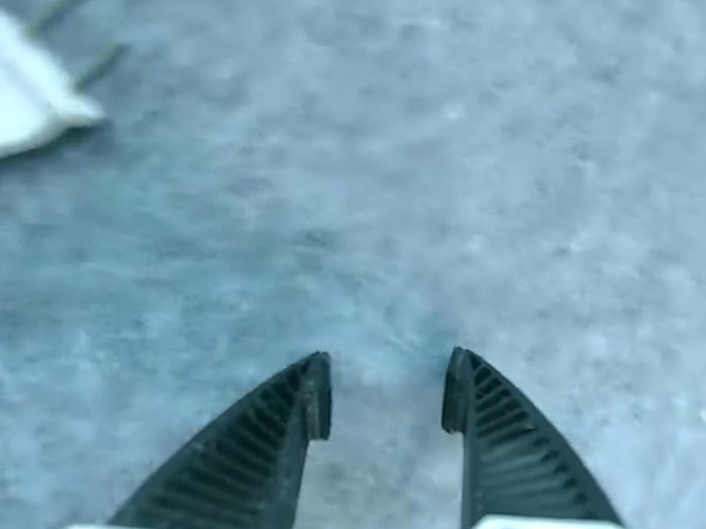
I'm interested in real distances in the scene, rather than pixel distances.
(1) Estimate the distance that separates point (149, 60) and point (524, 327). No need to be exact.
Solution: I'd say 99 mm.
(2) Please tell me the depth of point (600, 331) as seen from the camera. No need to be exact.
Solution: Somewhere near 123 mm.
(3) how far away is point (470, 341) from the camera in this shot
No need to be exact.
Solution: That's 122 mm.
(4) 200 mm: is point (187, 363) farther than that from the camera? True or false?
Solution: False.
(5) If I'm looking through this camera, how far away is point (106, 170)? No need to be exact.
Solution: Close to 116 mm.
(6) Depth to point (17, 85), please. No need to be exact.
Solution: Estimated at 103 mm.
